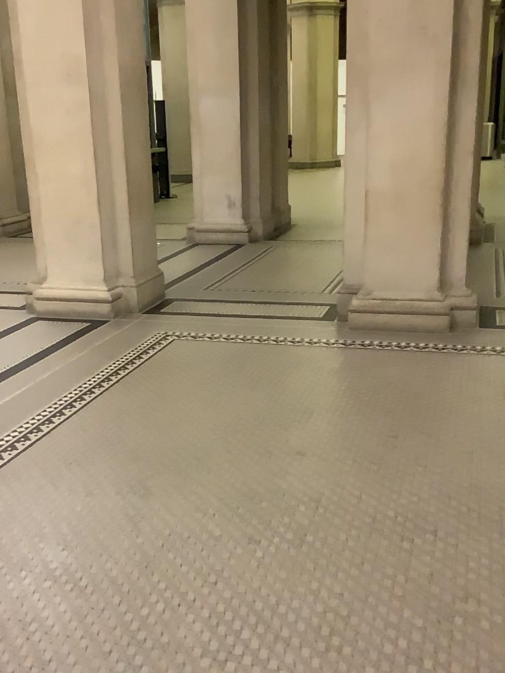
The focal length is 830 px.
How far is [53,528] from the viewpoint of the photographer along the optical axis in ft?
10.5

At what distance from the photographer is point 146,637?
2499mm

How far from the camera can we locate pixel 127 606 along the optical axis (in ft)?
8.74

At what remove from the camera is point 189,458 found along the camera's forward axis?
12.6 ft

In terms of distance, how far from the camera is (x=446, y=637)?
97.5 inches

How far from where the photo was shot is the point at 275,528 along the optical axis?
3.16 m

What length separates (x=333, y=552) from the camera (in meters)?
2.98

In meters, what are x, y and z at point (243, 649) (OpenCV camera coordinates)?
(-0.02, 0.94, 2.44)

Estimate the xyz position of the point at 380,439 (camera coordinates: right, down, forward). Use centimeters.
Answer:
(62, 50, 401)

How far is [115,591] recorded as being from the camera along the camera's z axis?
2.75 meters

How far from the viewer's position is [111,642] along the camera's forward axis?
8.14 feet

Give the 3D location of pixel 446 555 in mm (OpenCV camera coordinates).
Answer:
(696, 789, 2940)
